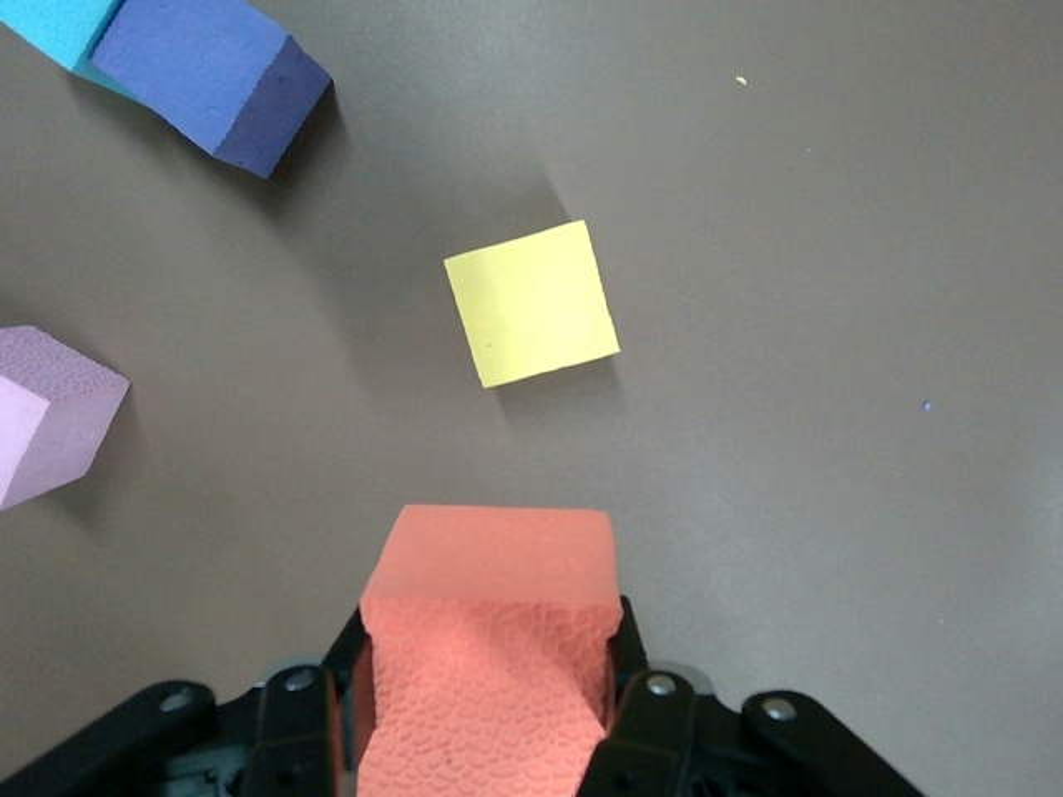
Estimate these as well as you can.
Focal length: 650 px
What's the actual width across the yellow block at pixel (529, 294) in cm?
Answer: ~6.2 cm
The yellow block at pixel (529, 294) and the pale pink block at pixel (492, 610): which of them is farther from the lens?
Answer: the yellow block
In three-dimensional space, how far apart are the yellow block at pixel (529, 294) and the pale pink block at pixel (492, 610) in cm?
Answer: ~17.2 cm
